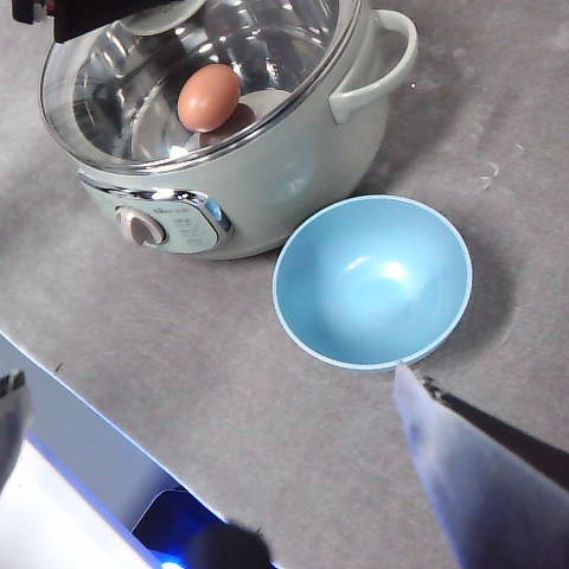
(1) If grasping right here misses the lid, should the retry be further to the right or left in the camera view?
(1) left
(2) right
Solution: 1
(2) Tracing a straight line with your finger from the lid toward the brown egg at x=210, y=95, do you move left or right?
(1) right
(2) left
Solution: 1
